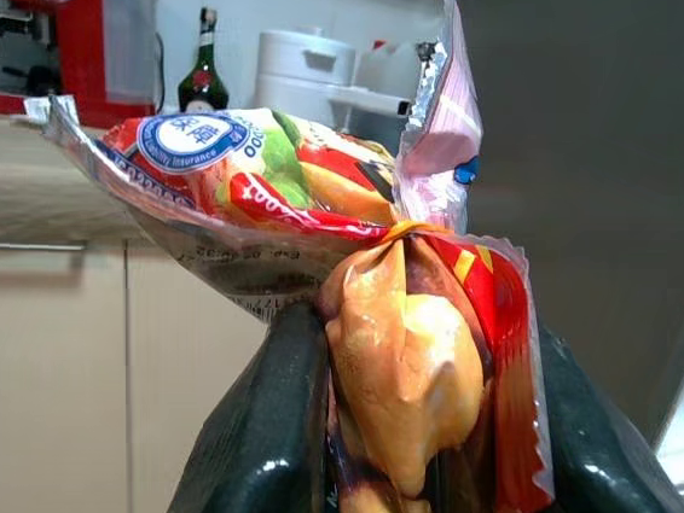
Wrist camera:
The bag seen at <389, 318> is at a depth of 73 mm.
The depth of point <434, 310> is 72 mm.
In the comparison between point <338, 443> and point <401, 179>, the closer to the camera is point <338, 443>.
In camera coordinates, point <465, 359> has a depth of 68 mm.
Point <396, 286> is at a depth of 76 mm.
